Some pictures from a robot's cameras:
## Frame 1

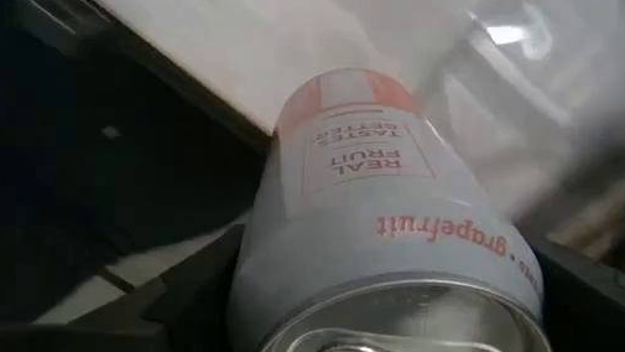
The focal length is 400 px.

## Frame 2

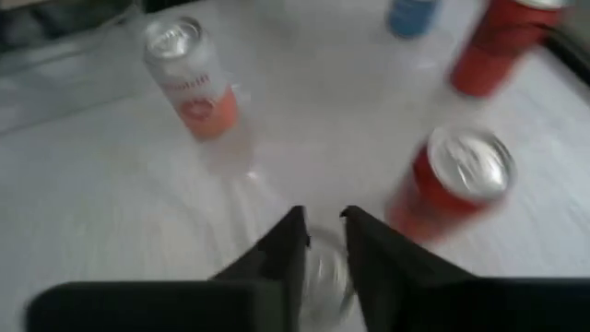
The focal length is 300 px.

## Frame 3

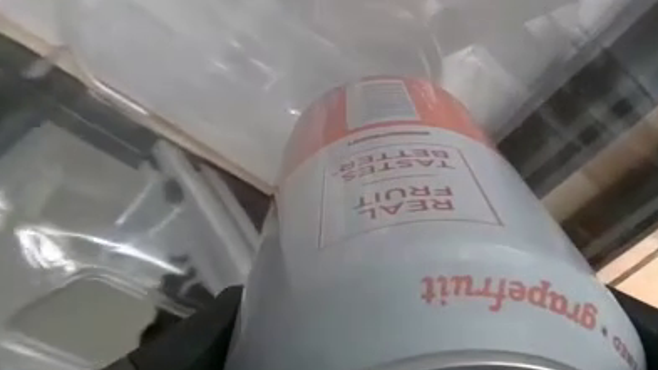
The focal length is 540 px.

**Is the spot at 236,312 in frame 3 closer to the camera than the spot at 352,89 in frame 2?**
Yes

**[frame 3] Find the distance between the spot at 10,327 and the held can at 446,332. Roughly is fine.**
Roughly 285mm

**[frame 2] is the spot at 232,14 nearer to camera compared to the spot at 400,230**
No

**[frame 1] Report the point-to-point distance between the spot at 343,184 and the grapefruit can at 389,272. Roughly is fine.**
Roughly 23mm

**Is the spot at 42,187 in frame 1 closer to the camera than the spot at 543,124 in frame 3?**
No

